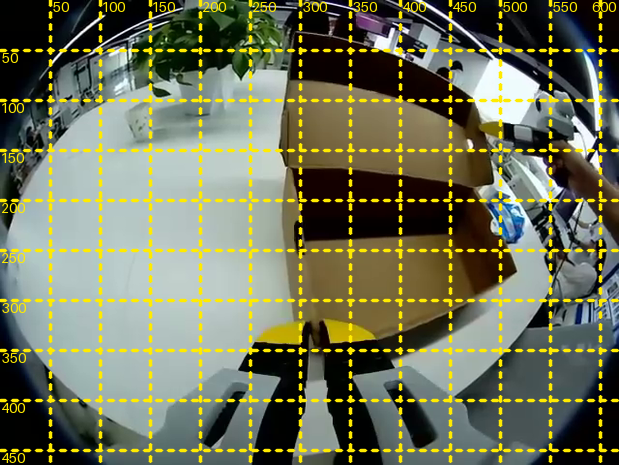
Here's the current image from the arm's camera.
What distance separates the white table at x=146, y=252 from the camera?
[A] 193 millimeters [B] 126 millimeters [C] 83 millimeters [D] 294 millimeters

[A]

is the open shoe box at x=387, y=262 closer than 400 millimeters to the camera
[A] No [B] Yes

[B]

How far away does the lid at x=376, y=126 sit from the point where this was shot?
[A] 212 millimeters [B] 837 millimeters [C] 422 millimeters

[A]

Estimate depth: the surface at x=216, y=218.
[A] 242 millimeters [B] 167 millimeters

[A]

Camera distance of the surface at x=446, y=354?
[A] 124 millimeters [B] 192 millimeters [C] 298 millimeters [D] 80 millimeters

[B]

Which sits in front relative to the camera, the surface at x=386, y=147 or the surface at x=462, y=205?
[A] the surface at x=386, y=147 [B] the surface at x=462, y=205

[A]

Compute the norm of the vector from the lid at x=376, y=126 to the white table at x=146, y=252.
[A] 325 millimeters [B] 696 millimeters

[A]

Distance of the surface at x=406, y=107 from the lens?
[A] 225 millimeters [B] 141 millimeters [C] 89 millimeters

[A]

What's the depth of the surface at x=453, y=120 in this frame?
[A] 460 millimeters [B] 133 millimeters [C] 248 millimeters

[C]

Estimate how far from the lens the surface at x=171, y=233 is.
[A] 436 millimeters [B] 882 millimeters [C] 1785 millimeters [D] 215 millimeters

[D]

